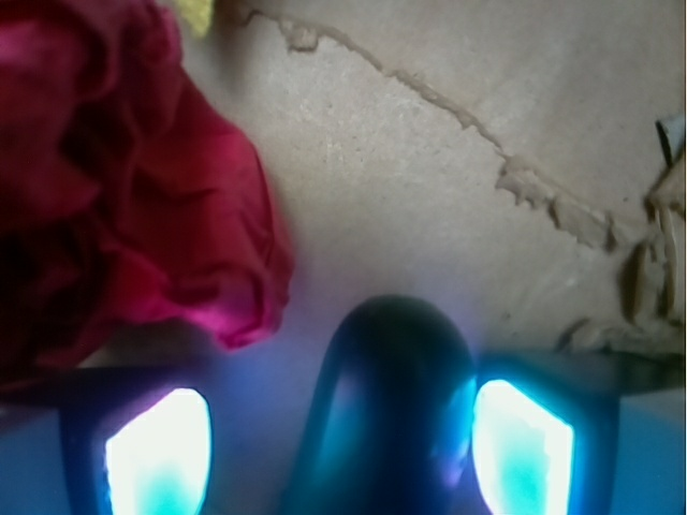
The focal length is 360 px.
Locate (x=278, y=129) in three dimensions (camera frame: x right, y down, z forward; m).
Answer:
(-0.008, -0.024, 0.062)

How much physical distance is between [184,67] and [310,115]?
0.084 ft

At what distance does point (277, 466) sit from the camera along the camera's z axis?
0.070 meters

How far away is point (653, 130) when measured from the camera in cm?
5.5

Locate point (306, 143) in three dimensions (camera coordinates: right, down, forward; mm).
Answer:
(-4, -21, 62)

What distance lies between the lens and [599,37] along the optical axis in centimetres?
5.4

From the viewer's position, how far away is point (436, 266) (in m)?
0.062

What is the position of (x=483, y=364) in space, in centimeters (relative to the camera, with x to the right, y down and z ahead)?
(2.8, 1.8, 6.3)

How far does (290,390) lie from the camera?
0.223ft

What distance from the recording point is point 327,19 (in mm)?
59

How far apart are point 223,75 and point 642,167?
7.5 cm

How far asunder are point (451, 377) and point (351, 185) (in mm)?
39

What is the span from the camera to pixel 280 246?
0.064 metres

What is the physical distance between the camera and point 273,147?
0.063 m

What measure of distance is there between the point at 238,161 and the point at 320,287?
1.04 inches

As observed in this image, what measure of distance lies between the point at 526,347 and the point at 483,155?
0.113 feet

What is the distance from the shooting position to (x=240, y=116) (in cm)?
6.3
